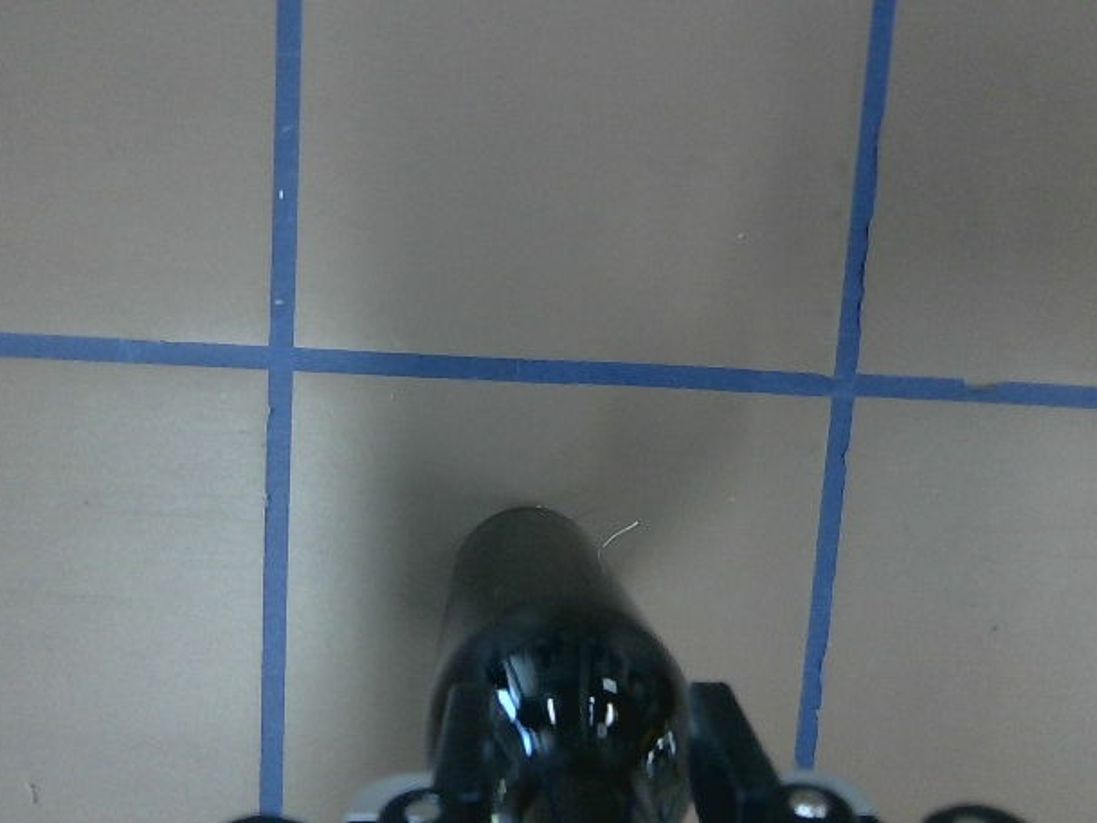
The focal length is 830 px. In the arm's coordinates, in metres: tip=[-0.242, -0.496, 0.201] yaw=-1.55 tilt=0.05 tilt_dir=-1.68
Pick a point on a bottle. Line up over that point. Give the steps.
Bottle: at (548, 669)
Where the gripper would land: (572, 671)
Error right in the picture ≈ -0.005 m
Error up in the picture ≈ -0.001 m
Picture right, in the arm's axes = (cos(yaw), sin(yaw)) = (cos(-1.55), sin(-1.55)) = (0.021, -1.000)
Picture up, in the arm's axes = (-sin(yaw), cos(yaw)) = (1.000, 0.021)
Move = error right × picture right + error up × picture up = -0.005 × (0.021, -1.000) + (-0.001) × (1.000, 0.021) = (-0.001, 0.005) m
New position = tip + move = (-0.242, -0.496) + (-0.001, 0.005) = (-0.243, -0.491) m
Distance to move = √((-0.001)² + 0.005²) = 0.005 m
Lined up before the move (within 0.02 m)? 0.005 < 0.02, so yes
